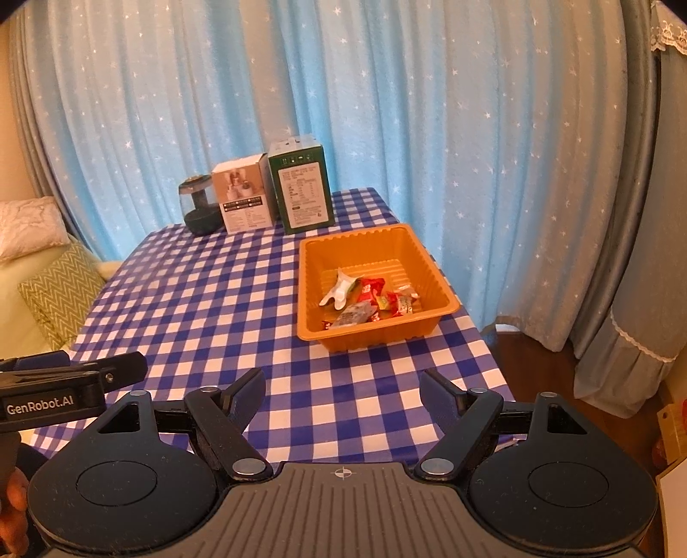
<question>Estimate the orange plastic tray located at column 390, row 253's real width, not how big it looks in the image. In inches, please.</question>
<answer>8.5</answer>
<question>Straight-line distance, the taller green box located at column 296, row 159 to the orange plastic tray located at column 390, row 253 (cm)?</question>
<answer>29.9</answer>
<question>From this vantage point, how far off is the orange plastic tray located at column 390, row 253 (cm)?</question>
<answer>62.2</answer>
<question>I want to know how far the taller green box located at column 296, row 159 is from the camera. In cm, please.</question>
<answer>67.1</answer>
